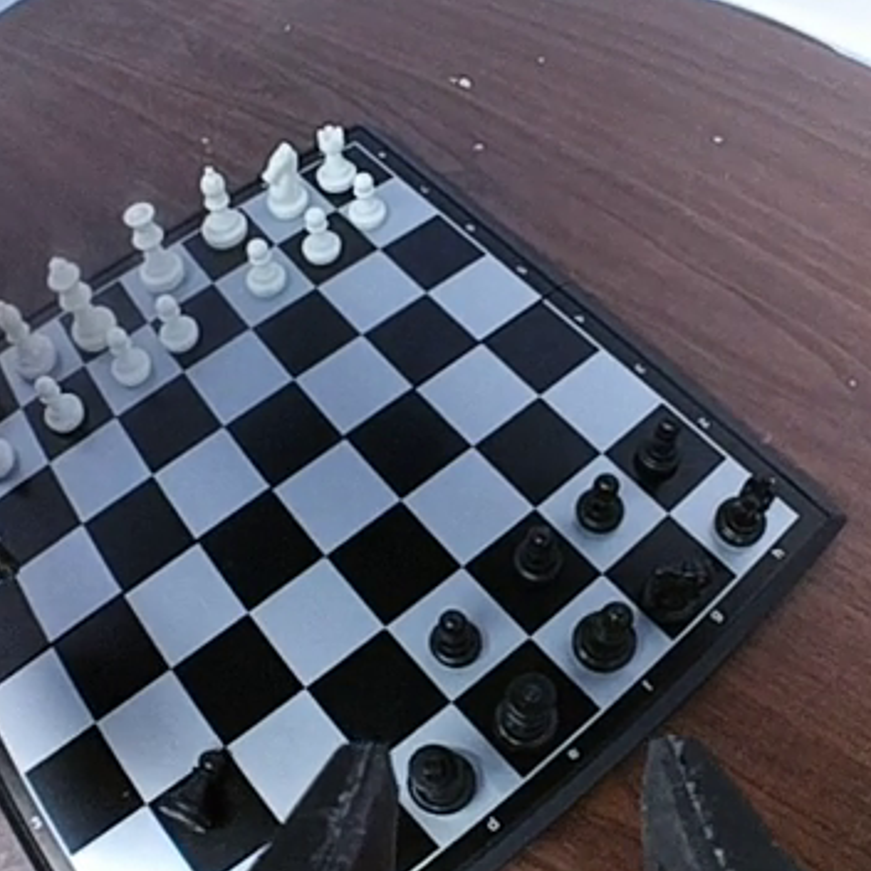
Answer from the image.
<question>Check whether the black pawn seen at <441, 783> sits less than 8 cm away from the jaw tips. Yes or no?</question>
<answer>No.</answer>
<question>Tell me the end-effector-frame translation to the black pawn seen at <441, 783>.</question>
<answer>Left: 2.1 cm, down: 11.4 cm, forward: 8.2 cm.</answer>
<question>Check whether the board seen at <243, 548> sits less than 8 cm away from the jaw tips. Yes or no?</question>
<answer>No.</answer>
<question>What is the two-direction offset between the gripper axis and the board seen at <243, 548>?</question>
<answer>Left: 8.9 cm, down: 8.3 cm.</answer>
